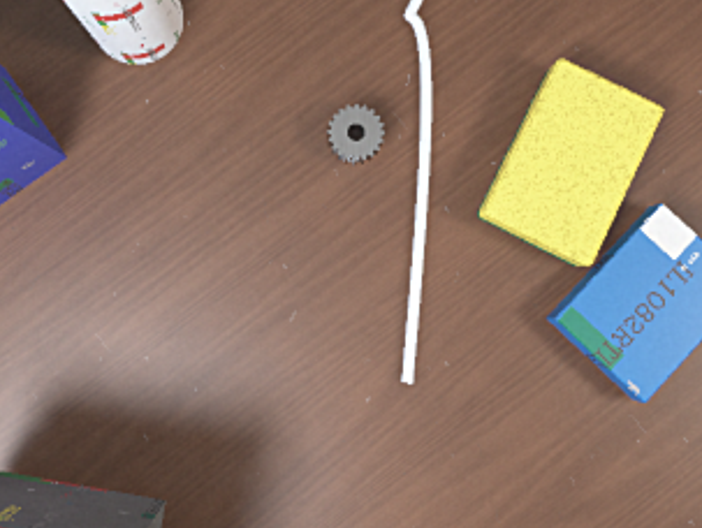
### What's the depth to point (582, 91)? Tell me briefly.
20.5 inches from the camera.

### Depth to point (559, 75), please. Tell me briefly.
20.5 inches or so.

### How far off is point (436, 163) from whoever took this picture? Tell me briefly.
Its depth is about 21.3 inches.

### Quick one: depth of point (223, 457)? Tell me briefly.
It's 20.9 inches away.

